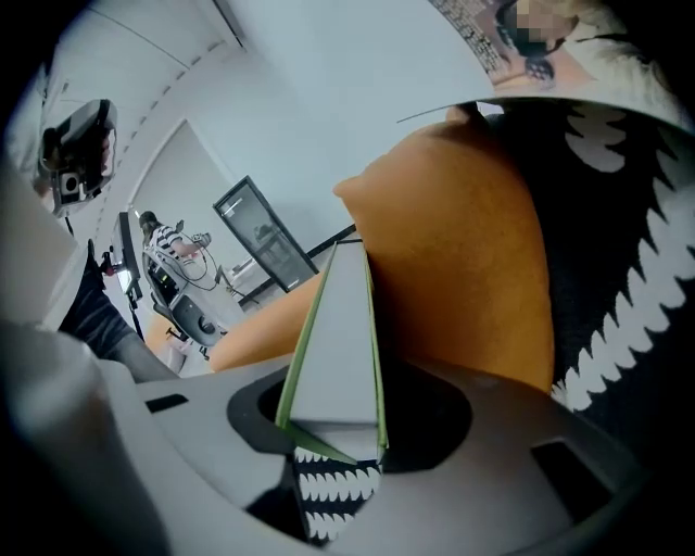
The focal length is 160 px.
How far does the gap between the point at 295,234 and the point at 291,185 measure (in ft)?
1.881

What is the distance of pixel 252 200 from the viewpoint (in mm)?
1154

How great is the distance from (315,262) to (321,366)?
197.1cm

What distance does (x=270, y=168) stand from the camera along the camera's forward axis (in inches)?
60.38

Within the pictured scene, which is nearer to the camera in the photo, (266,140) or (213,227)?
(266,140)

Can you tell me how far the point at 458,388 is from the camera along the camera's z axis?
0.055 m

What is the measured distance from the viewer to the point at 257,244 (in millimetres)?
1380

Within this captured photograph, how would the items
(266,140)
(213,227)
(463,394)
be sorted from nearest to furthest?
(463,394) → (266,140) → (213,227)

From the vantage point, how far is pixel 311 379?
61 mm

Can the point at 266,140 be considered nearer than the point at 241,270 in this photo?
Yes

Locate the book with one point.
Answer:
[337,348]

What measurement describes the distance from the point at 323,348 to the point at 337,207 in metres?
1.926

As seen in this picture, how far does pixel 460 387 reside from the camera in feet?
0.181

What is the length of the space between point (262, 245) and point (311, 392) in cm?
157.0

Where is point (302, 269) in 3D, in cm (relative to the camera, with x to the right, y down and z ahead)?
(-44.5, -3.2, 158.4)

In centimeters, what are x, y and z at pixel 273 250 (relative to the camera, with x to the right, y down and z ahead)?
(-68.9, -21.1, 143.7)

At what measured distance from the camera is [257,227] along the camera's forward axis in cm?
129.6

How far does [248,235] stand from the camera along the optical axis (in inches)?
51.49
